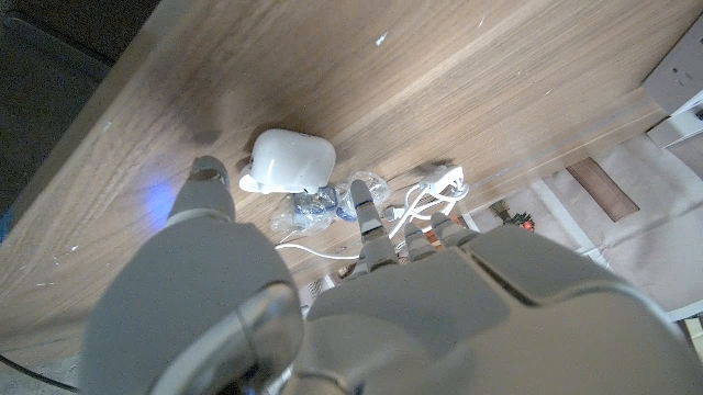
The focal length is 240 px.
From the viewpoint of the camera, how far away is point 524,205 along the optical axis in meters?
0.629

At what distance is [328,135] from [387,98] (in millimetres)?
47

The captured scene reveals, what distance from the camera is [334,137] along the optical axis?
0.184 meters

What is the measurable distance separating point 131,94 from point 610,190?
0.825 metres

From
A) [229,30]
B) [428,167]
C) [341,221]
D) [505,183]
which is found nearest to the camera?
[229,30]

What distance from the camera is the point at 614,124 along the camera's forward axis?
0.405m

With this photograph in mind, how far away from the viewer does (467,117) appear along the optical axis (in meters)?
0.226

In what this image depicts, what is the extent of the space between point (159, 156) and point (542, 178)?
0.760 m

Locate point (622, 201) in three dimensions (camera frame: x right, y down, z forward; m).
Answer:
(0.612, -0.005, 0.542)

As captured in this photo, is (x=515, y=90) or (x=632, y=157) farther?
(x=632, y=157)

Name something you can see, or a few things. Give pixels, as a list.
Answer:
- clear wrapper (319, 203)
- USB cable (431, 192)

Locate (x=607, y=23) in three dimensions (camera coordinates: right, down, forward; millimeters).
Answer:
(187, -118, 175)

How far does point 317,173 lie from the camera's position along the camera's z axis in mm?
173

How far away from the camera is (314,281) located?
89.1 centimetres

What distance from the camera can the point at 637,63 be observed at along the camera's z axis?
241 mm

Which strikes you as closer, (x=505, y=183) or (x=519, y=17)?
(x=519, y=17)

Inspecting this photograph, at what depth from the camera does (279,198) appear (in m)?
0.239

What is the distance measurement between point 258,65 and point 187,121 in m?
0.049
